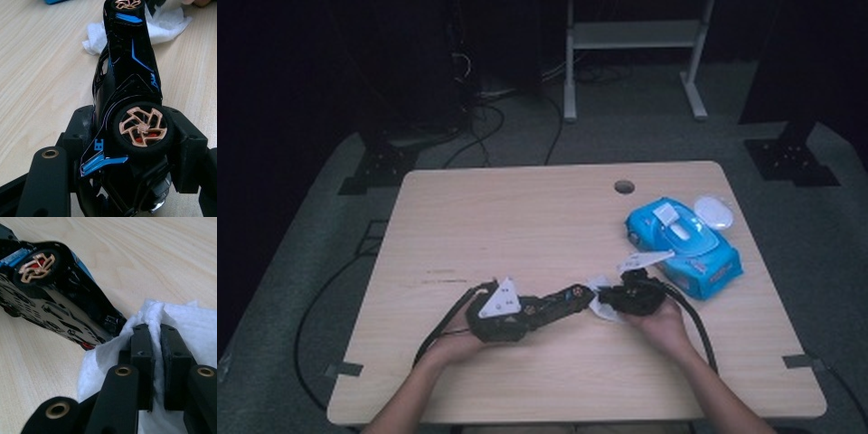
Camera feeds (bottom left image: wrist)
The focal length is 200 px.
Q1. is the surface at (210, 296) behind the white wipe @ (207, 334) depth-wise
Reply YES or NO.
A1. YES

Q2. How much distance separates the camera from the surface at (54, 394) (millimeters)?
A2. about 124 millimeters

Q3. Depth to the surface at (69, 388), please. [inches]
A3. about 4.4 inches

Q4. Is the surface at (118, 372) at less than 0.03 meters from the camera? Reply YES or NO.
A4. NO

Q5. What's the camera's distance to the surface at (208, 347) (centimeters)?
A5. about 8.8 centimeters

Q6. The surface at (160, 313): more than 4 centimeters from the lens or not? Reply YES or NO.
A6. YES

